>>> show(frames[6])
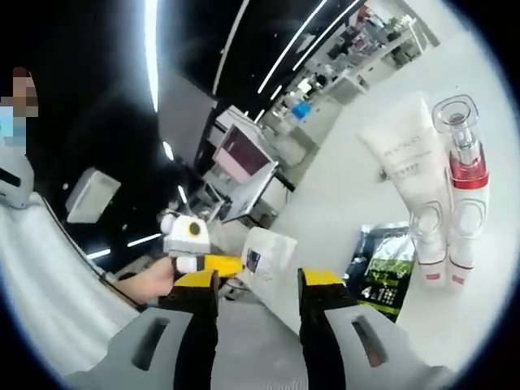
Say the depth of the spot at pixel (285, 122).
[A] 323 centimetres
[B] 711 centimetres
[A]
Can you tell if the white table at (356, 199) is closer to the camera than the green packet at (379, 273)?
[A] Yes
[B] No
[B]
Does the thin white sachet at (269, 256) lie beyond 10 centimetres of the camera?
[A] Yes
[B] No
[A]
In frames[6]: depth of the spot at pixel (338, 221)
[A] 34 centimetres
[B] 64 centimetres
[A]
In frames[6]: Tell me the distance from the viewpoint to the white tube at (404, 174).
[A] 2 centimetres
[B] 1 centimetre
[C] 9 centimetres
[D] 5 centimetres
[C]
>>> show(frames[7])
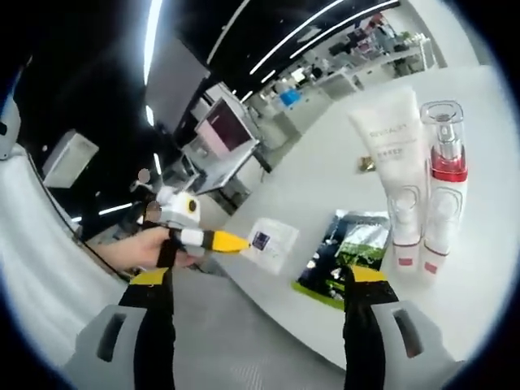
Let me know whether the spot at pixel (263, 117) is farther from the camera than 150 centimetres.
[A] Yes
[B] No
[A]
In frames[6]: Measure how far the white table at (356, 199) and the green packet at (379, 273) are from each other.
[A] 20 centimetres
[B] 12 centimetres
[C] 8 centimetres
[A]
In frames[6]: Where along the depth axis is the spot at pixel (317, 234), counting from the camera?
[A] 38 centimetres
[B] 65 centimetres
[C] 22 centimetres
[A]
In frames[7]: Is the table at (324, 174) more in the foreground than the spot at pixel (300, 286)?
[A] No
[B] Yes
[A]
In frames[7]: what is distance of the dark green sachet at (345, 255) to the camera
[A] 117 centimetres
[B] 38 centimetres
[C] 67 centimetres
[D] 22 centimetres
[D]
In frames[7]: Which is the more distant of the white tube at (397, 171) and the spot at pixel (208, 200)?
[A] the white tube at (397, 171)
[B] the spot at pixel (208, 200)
[B]
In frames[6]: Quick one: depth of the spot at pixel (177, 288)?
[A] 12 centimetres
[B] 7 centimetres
[B]
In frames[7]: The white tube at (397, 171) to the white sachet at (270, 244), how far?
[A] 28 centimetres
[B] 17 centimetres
[B]
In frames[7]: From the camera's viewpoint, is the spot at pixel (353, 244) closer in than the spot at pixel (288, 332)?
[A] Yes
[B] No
[B]
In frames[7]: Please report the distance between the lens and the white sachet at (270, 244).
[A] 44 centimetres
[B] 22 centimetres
[B]
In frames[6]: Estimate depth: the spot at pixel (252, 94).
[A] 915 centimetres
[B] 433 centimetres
[B]
